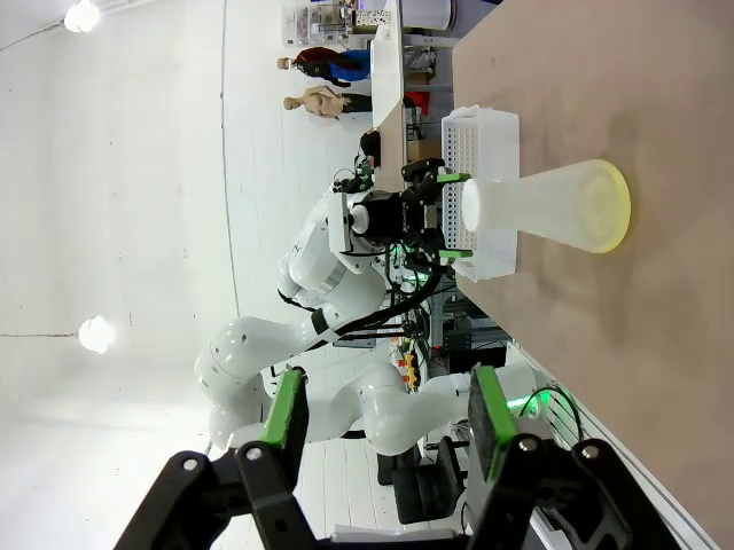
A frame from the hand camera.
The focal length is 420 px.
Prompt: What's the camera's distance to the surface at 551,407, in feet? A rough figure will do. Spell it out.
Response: three feet

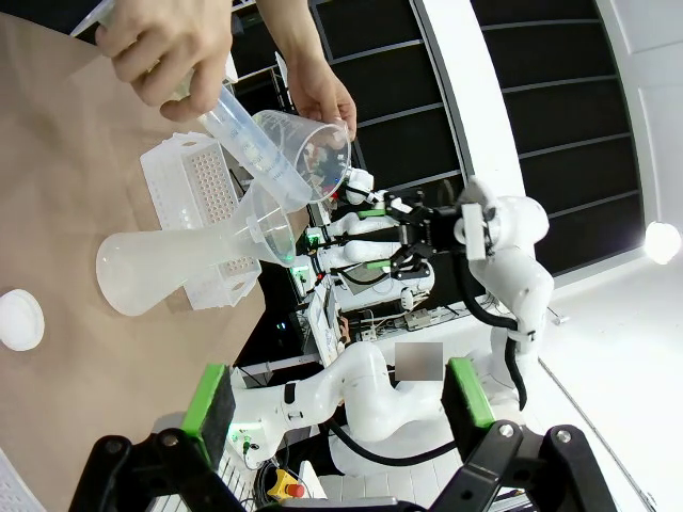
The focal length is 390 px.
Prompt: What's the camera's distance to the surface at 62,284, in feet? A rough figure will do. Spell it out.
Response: one foot

